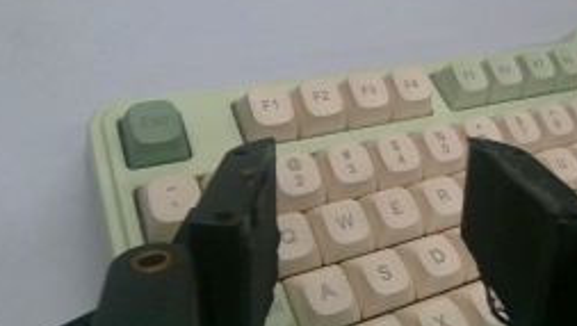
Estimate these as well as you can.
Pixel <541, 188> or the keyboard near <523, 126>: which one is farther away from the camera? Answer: The keyboard near <523, 126>.
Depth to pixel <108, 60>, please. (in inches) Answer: Approx. 8.7 inches.
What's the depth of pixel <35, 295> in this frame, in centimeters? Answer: Approx. 15.4 centimeters.
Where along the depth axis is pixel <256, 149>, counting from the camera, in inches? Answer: Approx. 3.9 inches.
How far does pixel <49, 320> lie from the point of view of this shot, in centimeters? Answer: Approx. 14.9 centimeters.
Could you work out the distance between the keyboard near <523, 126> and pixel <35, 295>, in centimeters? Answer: Approx. 17.8 centimeters.
